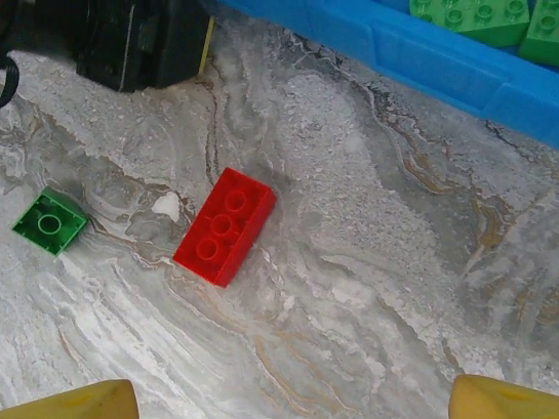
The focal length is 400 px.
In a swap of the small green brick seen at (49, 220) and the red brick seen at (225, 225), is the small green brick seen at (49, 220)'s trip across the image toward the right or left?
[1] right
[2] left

[1] right

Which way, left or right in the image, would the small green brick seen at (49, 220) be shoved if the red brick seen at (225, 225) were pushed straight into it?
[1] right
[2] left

[2] left

